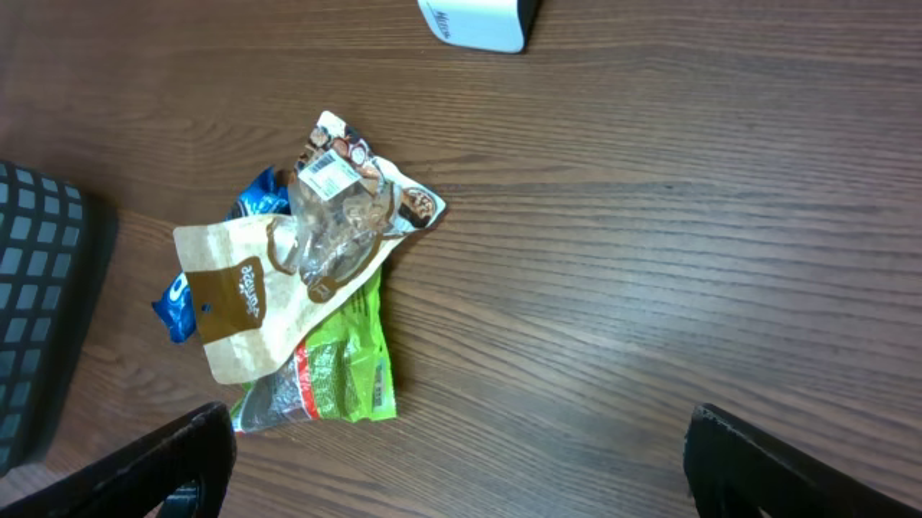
In the camera view, is neither 'the gripper is right of the green packet seen at (332, 383)' nor 'the green packet seen at (332, 383) is left of the gripper' false? Answer: Yes
Between the blue Oreo pack seen at (264, 196) and the image centre, which has the smaller pixel x-coordinate, the object or the centre? Answer: The object
Suppose someone nudged the green packet seen at (332, 383) farther from the gripper. In the camera's view, would it shift left or right? Answer: Left
Treated as a south-up map, would the green packet seen at (332, 383) lie to the south of the blue Oreo pack seen at (264, 196)? Answer: No
